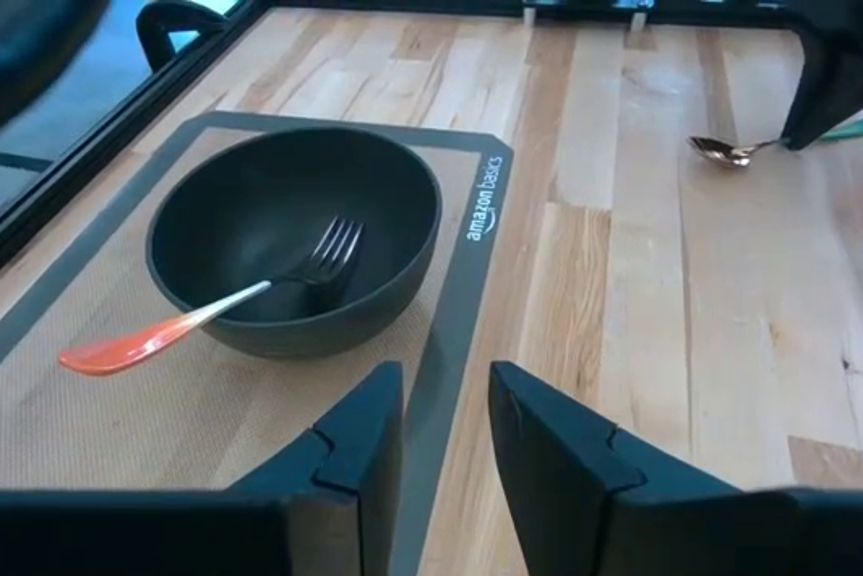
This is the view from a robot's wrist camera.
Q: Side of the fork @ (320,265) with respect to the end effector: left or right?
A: left
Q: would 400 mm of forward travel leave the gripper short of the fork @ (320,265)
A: no
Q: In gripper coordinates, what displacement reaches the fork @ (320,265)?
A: left: 59 mm, down: 34 mm and forward: 206 mm
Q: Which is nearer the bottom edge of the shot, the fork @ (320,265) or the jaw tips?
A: the jaw tips
